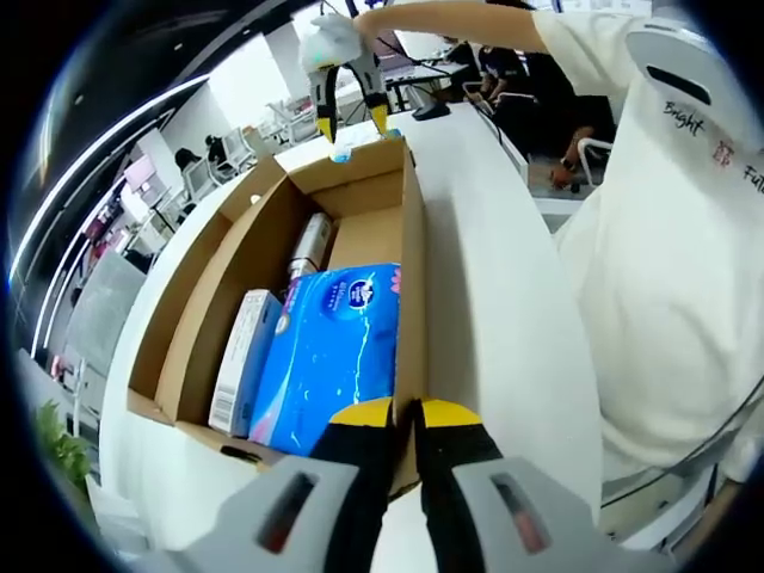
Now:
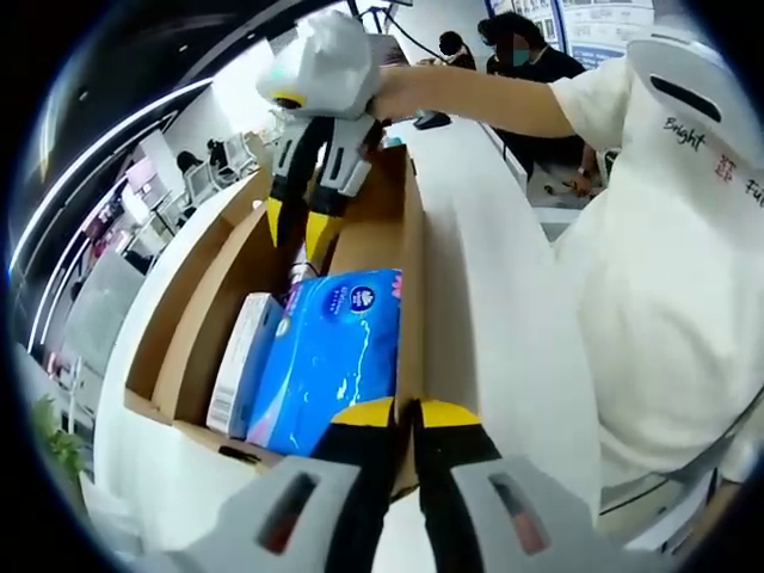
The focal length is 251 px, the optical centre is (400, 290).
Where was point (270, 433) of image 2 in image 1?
[271, 432]
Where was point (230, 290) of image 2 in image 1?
[230, 287]
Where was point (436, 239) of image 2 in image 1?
[436, 232]
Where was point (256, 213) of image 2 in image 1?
[254, 207]
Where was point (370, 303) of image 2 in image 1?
[369, 299]
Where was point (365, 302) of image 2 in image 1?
[364, 298]
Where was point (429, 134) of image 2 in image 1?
[428, 124]
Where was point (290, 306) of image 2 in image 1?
[289, 302]
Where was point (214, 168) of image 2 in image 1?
[213, 164]
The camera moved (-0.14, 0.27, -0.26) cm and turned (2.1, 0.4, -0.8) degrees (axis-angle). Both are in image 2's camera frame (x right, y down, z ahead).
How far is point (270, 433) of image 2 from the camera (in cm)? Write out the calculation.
Match in image 1: (271, 432)
Lens distortion: too large to triangulate
Depth by eye ~ 11.8 cm
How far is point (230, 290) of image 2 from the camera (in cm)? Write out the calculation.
Match in image 1: (230, 287)
Lens distortion: too large to triangulate
Depth by eye ~ 17.8 cm
